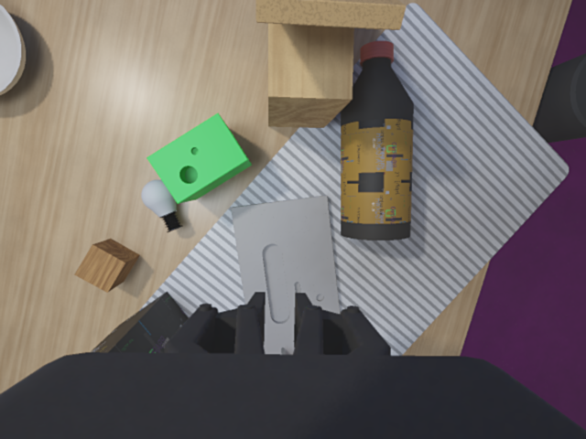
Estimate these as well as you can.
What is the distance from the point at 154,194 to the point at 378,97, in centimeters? 21.7 centimeters
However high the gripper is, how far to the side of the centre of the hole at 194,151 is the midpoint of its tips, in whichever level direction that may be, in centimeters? 11.0 centimeters
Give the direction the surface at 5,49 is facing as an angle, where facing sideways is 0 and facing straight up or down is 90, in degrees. 90°
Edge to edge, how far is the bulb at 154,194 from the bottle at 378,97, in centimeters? 15.6 centimeters
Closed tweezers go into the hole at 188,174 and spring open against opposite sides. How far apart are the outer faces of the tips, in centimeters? 1.5 centimeters
